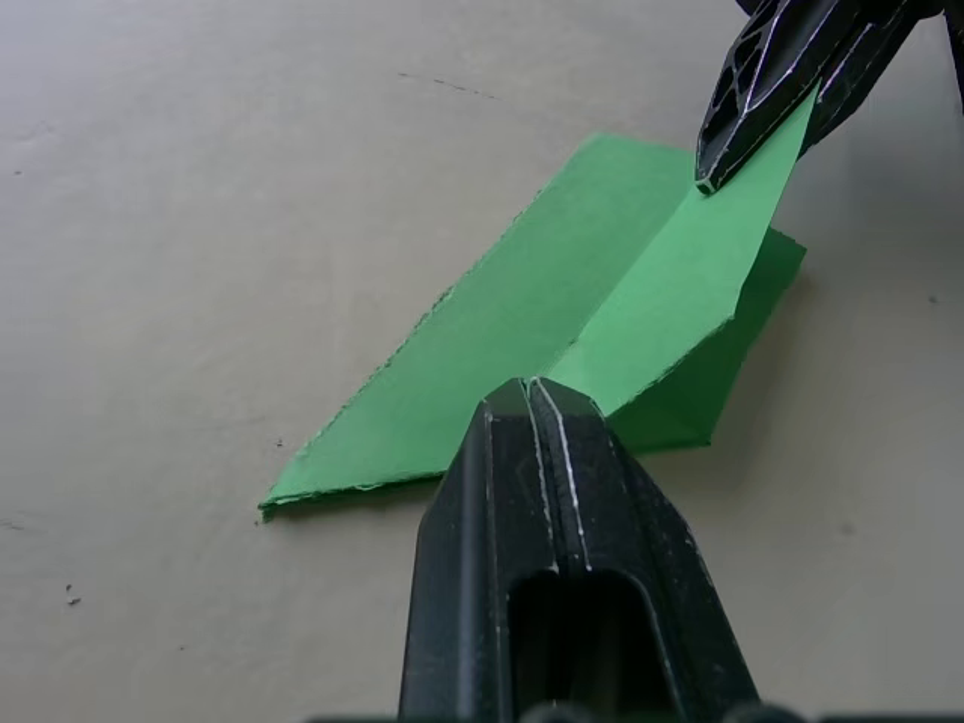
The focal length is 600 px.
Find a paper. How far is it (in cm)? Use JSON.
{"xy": [618, 277], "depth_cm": 15.6}
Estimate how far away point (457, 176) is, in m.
0.17
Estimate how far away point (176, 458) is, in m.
0.12
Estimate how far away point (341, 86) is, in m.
0.18
